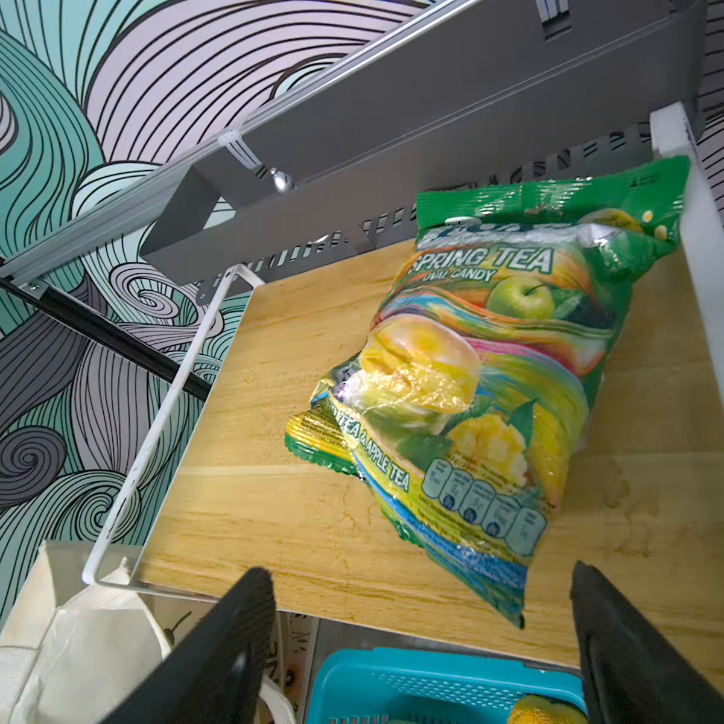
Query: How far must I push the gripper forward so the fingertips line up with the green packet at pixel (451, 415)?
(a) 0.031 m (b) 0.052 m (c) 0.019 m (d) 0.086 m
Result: b
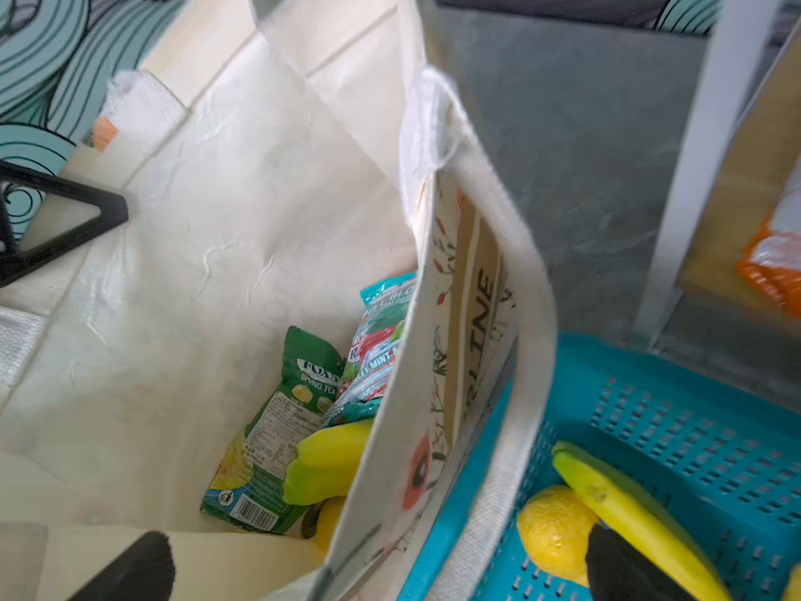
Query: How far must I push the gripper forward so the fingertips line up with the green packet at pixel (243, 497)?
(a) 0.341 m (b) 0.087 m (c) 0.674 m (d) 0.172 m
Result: d
